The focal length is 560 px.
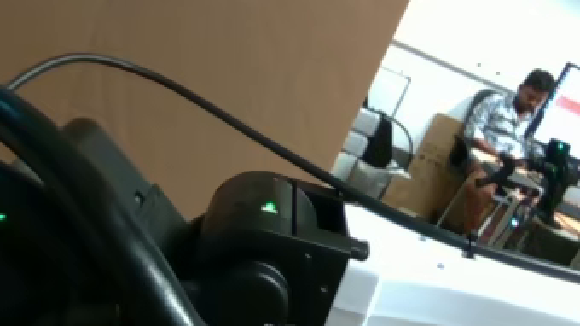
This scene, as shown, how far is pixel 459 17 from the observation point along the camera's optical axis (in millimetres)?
3741

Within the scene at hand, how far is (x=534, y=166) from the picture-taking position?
2186 millimetres

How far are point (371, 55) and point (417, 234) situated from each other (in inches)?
23.04

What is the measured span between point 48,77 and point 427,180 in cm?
348.3

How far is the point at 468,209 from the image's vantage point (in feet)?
11.453

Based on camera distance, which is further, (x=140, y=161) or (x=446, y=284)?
(x=140, y=161)

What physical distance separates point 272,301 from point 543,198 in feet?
7.050

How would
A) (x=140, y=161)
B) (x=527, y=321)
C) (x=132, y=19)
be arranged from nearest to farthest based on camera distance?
(x=527, y=321) < (x=132, y=19) < (x=140, y=161)

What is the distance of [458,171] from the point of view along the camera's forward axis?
13.106 feet

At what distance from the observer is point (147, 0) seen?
2.579 feet

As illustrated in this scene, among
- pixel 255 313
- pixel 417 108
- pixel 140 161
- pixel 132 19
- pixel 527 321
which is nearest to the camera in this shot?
pixel 255 313

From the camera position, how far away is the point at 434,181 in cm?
402.7

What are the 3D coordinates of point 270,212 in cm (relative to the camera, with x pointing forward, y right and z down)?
(24.7, -0.9, 2.2)

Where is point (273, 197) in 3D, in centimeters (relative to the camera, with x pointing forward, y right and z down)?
(25.9, -0.8, 1.6)

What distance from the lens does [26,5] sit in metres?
0.785

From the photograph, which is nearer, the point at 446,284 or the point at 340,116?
the point at 446,284

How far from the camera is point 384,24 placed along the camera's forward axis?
31.88 inches

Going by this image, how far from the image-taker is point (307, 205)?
0.882 ft

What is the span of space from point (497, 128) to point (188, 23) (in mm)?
3379

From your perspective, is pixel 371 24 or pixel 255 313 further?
pixel 371 24

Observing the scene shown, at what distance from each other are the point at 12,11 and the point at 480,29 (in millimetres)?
3474

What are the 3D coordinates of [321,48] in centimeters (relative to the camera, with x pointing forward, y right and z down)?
(81.5, 4.4, -16.7)

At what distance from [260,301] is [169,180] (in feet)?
2.201
